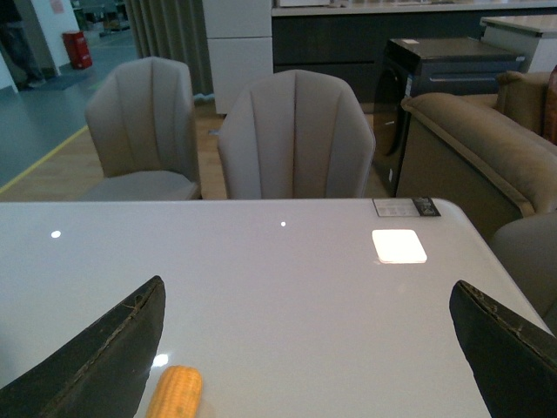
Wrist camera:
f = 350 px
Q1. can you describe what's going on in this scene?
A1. a gripper with two dark jaws is held over a pale table that has only a few things on it, including an orange-yellow object near the bottom. two grey padded chairs sit on the far side, with brown padded seating off to the right. behind them there are cabinets, a dark appliance and a curtain, and it looks like a showroom or a home-style setup.

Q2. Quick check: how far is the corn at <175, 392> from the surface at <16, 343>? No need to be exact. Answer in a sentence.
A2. They're about 290mm apart.

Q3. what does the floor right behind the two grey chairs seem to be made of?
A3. wood, or something wood-look

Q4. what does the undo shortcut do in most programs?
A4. reverses your last action

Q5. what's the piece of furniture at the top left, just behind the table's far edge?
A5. a grey padded chair

